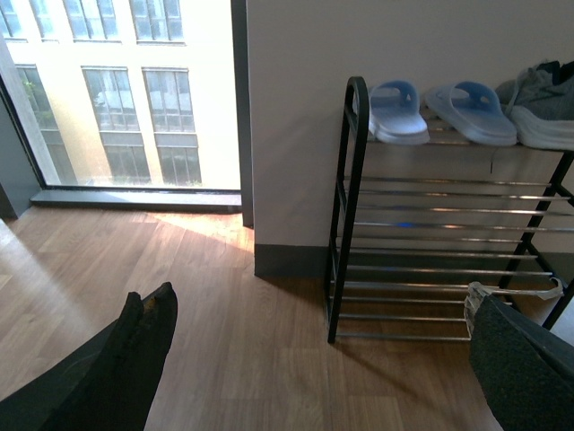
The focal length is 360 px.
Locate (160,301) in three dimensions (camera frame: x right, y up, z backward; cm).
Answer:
(-3.1, -2.0, -8.8)

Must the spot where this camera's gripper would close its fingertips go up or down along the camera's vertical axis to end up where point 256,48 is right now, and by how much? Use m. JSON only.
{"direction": "up", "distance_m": 0.333}

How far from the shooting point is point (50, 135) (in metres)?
1.28

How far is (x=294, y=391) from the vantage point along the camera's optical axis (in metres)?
0.70

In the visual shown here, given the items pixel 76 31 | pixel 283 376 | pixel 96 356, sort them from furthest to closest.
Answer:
pixel 76 31 > pixel 283 376 > pixel 96 356

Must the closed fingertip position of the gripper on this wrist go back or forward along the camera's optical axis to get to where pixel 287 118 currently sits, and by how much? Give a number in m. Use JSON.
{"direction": "forward", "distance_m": 0.616}

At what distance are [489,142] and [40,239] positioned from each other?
1.28 metres

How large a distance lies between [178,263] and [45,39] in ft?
2.66

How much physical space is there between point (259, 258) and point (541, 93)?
680 mm

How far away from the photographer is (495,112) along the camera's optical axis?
0.56 metres

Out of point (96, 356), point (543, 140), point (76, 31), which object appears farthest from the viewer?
point (76, 31)

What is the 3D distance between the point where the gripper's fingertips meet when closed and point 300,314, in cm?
76.8

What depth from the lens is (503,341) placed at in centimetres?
8.2

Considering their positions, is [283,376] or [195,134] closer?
[283,376]

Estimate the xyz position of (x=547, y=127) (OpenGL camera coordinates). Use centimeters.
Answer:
(36.5, 13.1, -49.6)

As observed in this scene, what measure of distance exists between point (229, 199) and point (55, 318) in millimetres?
643

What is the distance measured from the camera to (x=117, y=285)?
966mm

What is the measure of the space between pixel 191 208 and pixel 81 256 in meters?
0.38

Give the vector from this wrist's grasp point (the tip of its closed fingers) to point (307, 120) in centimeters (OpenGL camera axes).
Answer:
(3.2, 22.1, -61.4)

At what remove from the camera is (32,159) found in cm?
131.7

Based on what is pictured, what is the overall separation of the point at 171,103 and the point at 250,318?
76.0cm

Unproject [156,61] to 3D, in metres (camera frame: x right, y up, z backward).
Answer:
(-0.402, 0.491, -1.097)

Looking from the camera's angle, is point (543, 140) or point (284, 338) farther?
point (284, 338)

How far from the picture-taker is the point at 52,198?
1287 mm

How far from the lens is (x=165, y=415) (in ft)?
2.17

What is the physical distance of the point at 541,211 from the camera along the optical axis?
0.78 meters

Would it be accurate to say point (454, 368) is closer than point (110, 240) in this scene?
Yes
